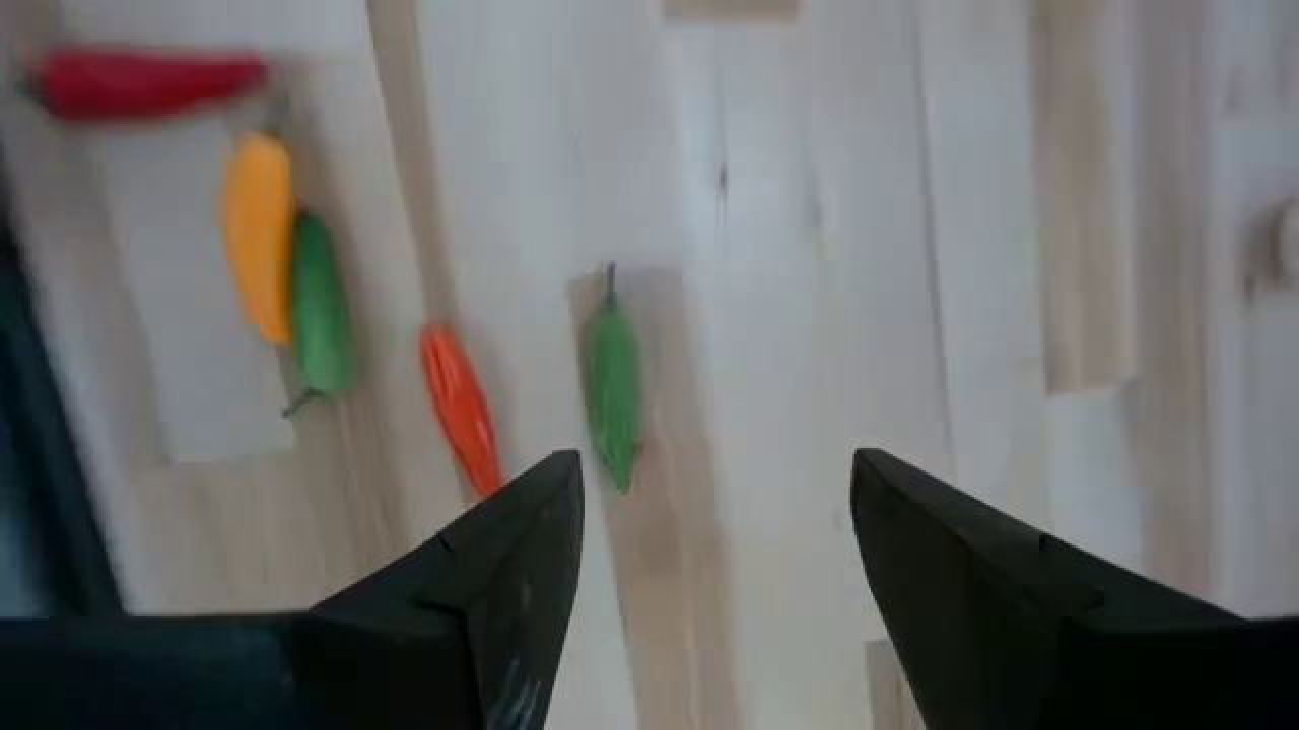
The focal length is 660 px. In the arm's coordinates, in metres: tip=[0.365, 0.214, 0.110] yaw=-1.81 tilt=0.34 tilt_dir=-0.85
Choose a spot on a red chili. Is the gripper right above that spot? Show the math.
Red chili: at (143, 82)
Going straight down, the gripper lands at: (629, 402)
Gap right in the image ≈ -0.128 m
Gap up in the image ≈ 0.087 m
Image right, in the arm's axes = (cos(yaw), sin(yaw)) = (cos(-1.81), sin(-1.81)) = (-0.237, -0.972)
Image up, in the arm's axes = (-sin(yaw), cos(yaw)) = (0.972, -0.237)
Move = gap right · image right + gap up · image up = -0.128 · (-0.237, -0.972) + 0.087 · (0.972, -0.237) = (0.115, 0.104) m
New position = tip + move = (0.365, 0.214) + (0.115, 0.104) = (0.480, 0.318) m
Distance to move = √(0.115² + 0.104²) = 0.155 m
Lined up (within 0.02 m)? 0.155 ≥ 0.02, so no
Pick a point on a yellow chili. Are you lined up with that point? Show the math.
Yellow chili: at (258, 207)
Going straight down, the gripper lands at: (629, 402)
Gap right in the image ≈ -0.102 m
Gap up in the image ≈ 0.055 m
Image right, in the arm's axes = (cos(yaw), sin(yaw)) = (cos(-1.81), sin(-1.81)) = (-0.237, -0.972)
Image up, in the arm's axes = (-sin(yaw), cos(yaw)) = (0.972, -0.237)
Move = gap right · image right + gap up · image up = -0.102 · (-0.237, -0.972) + 0.055 · (0.972, -0.237) = (0.078, 0.086) m
New position = tip + move = (0.365, 0.214) + (0.078, 0.086) = (0.443, 0.300) m
Distance to move = √(0.078² + 0.086²) = 0.116 m
Lined up (within 0.02 m)? 0.116 ≥ 0.02, so no
